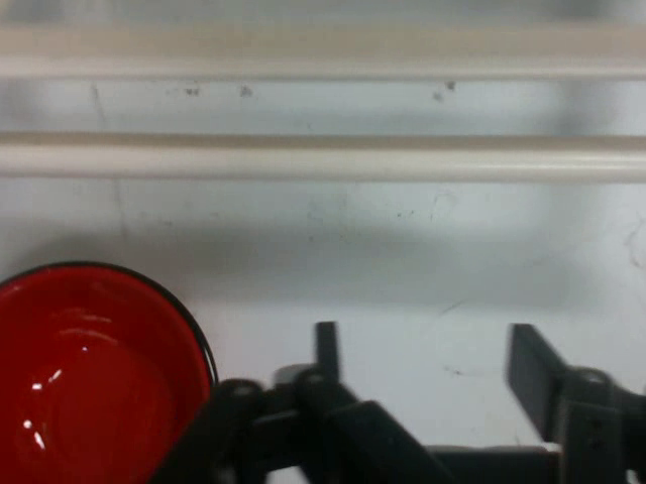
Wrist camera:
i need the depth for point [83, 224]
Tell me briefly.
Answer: The distance between the lens and point [83, 224] is 40.1 centimetres.
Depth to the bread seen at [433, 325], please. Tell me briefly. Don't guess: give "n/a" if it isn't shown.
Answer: n/a
